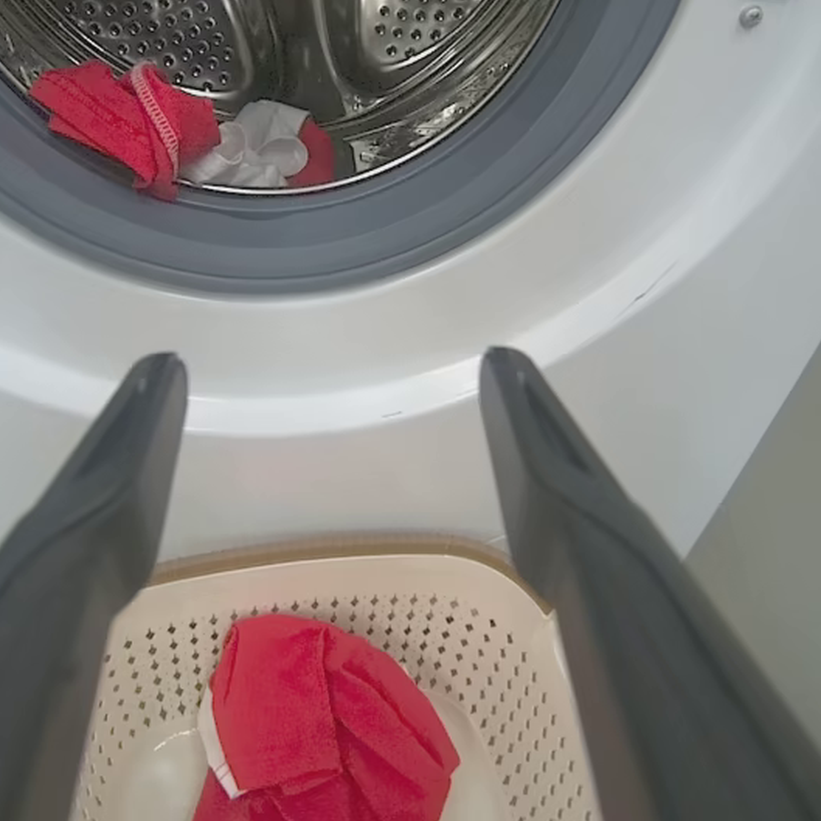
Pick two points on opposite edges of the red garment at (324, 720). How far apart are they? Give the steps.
True size ~ 13.8 cm
Edges: (214, 720), (439, 720)
Size in pixels = 439 - 214 = 225 px
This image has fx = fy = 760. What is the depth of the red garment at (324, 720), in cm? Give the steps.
Distance from the camera = focal length * true size / size in pixels = 760 * 13.8 / 225 = 46.6 cm
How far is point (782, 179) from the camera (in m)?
0.334
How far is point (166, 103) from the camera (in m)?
0.376
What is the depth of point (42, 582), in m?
0.073
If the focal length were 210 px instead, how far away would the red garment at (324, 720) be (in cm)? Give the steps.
Distance from the camera = focal length * true size / size in pixels = 210 * 13.8 / 225 = 12.9 cm
